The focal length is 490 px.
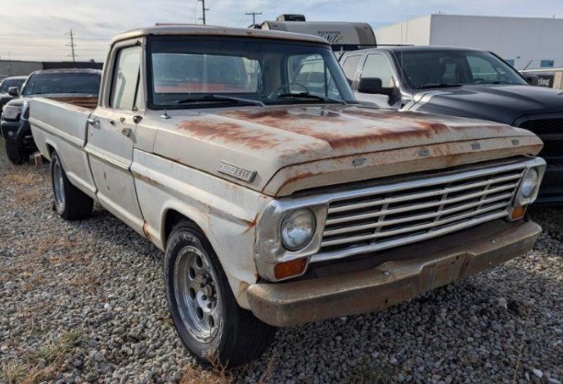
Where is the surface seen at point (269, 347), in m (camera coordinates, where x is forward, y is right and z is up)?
(3.02, -0.07, -0.96)

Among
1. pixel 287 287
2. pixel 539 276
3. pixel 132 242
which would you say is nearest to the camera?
pixel 287 287

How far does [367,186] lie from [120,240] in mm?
3491

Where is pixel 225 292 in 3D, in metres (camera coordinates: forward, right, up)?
(2.54, -0.29, -0.52)

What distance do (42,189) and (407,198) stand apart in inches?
271

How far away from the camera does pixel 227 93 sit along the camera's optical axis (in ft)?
11.9

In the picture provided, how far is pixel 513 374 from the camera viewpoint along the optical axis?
2.83m

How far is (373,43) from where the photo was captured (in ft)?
43.3

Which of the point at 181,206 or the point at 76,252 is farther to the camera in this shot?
the point at 76,252

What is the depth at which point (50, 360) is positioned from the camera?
2.98 meters

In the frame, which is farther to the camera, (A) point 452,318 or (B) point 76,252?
(B) point 76,252

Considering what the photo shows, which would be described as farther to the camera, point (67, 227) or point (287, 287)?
point (67, 227)

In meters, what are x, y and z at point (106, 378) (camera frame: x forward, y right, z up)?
(2.85, -1.02, -1.08)

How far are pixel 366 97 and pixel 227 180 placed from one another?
481cm

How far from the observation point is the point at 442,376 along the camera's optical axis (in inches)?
111

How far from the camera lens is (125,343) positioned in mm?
3191

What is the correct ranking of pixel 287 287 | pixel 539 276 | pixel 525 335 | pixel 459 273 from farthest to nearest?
pixel 539 276 > pixel 525 335 > pixel 459 273 > pixel 287 287

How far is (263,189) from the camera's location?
2.20 m

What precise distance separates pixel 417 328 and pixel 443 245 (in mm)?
840

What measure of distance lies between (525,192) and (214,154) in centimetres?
202

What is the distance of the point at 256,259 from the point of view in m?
2.24

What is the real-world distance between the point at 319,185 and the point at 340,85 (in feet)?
7.10

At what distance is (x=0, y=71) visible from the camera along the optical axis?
46.6 meters
